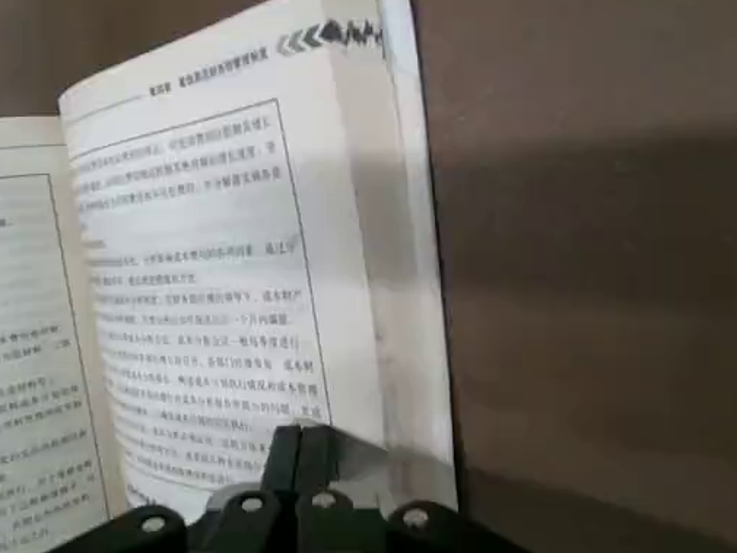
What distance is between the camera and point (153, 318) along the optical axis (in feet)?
0.587

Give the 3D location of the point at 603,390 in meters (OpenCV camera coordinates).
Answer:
(0.046, 0.022, 0.114)

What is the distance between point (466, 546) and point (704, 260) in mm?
63

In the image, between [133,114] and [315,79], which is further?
[133,114]

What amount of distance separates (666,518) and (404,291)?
0.068 meters

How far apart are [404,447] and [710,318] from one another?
0.074 metres

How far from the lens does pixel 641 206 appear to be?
0.103 meters

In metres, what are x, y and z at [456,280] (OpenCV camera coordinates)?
(0.020, 0.001, 0.131)

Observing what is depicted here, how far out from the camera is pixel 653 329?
10.6 cm

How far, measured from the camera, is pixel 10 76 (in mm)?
294

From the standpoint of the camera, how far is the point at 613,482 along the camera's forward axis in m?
0.116

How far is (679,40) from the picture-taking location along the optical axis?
9.4cm

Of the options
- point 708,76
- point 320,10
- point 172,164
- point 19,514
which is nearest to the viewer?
point 708,76

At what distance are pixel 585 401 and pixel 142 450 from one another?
153mm

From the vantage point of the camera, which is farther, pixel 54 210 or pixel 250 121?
pixel 54 210

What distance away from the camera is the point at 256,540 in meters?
0.099

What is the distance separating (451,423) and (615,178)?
6.8cm

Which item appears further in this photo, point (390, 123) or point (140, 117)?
point (140, 117)

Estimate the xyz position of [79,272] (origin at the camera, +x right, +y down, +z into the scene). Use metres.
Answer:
(-0.110, -0.002, 0.209)

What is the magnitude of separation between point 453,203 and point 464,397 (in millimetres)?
46

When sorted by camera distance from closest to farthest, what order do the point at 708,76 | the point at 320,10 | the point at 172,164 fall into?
the point at 708,76 < the point at 320,10 < the point at 172,164

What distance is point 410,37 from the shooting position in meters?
0.125

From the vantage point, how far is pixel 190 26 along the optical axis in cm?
18.0
